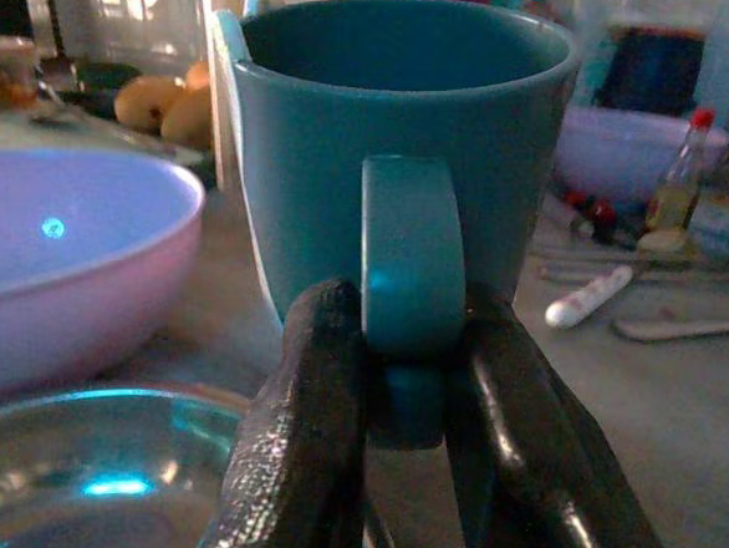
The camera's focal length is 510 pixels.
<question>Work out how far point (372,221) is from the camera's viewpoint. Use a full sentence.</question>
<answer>The camera sees point (372,221) at a depth of 7.7 cm.</answer>
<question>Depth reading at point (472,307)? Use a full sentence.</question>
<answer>From the viewpoint of this photo, point (472,307) is 7.9 cm away.</answer>
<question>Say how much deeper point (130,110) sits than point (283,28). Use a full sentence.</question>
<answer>The camera's distance to point (130,110) is greater than its distance to point (283,28) by 36.0 cm.</answer>
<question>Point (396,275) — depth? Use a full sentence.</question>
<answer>Point (396,275) lies at roughly 6.9 cm from the camera.</answer>
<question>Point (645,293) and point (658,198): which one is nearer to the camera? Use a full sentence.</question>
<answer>Of the two, point (645,293) and point (658,198), the one nearest the camera is point (645,293).</answer>
